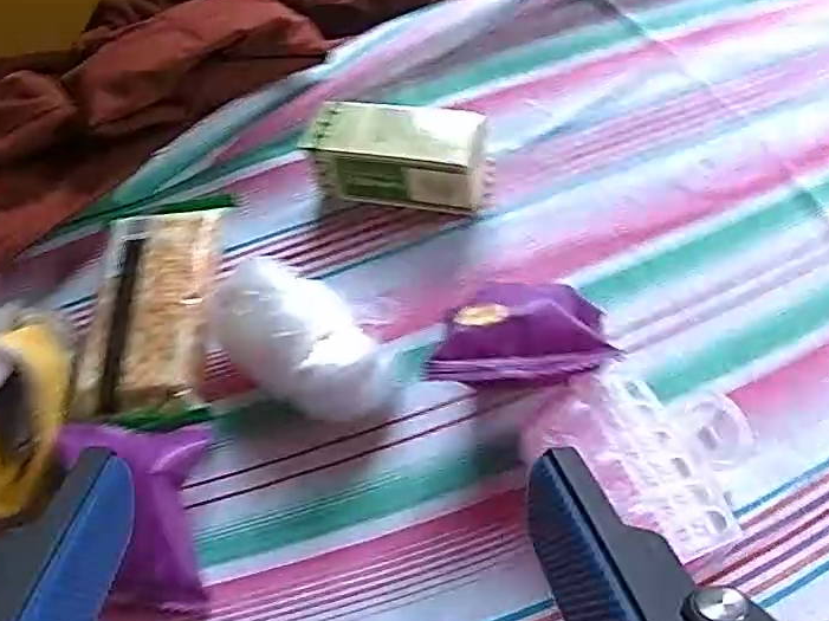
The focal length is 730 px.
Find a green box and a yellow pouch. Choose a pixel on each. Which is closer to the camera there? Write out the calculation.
Green box: at (399, 159), depth ≈ 28.1 cm
Yellow pouch: at (8, 395), depth ≈ 23.0 cm
Compare the depths: 23.0 < 28.1
Answer: yellow pouch
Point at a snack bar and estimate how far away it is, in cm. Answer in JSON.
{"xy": [156, 312], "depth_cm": 27.1}
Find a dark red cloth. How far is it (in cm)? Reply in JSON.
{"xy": [62, 123], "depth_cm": 34.6}
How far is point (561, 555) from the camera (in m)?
0.099
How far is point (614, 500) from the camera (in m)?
0.173
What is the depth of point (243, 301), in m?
0.251
